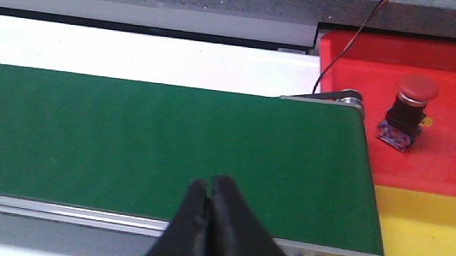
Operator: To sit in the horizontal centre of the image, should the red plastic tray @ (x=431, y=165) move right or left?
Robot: left
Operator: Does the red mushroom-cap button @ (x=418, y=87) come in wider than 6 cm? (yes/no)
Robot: no
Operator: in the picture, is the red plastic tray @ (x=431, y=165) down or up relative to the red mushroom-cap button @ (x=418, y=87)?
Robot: down
